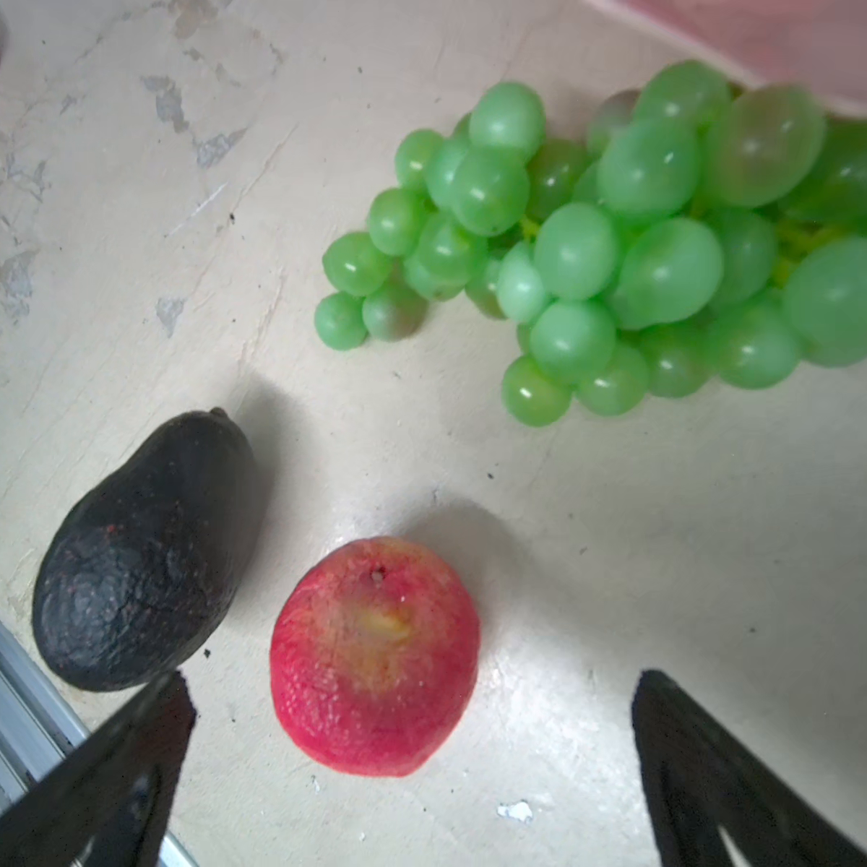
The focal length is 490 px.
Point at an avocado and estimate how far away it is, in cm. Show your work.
Position in the image: (147, 558)
Endpoints: (91, 490), (217, 626)
Size in pixels = √((217 - 91)² + (626 - 490)²) = 185 px
Real size ≈ 5.9 cm
Depth = focal length × real size / size in pixels = 490 × 5.9 / 185 = 15.6 cm
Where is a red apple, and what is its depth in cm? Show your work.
Position in the image: (378, 627)
Endpoints: (283, 610), (467, 702)
Size in pixels = √((467 - 283)² + (702 - 610)²) = 206 px
Real size ≈ 5.4 cm
Depth = focal length × real size / size in pixels = 490 × 5.4 / 206 = 12.8 cm
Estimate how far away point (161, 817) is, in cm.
8.4
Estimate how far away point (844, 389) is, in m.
0.132
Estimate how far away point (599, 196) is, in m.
0.104
